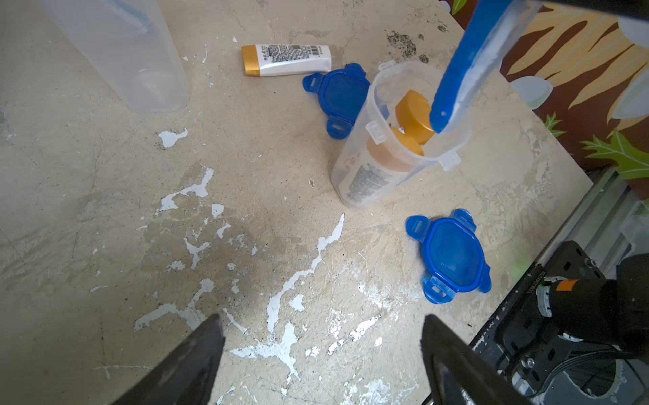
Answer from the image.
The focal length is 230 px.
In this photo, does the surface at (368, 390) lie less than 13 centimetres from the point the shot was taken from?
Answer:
no
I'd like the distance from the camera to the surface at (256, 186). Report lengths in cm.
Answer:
26.6
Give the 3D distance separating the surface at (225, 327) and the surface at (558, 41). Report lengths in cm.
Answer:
65.0
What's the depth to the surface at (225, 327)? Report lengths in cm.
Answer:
22.0
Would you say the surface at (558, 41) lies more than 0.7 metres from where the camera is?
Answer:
no
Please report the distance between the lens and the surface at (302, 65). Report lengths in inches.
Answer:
12.1
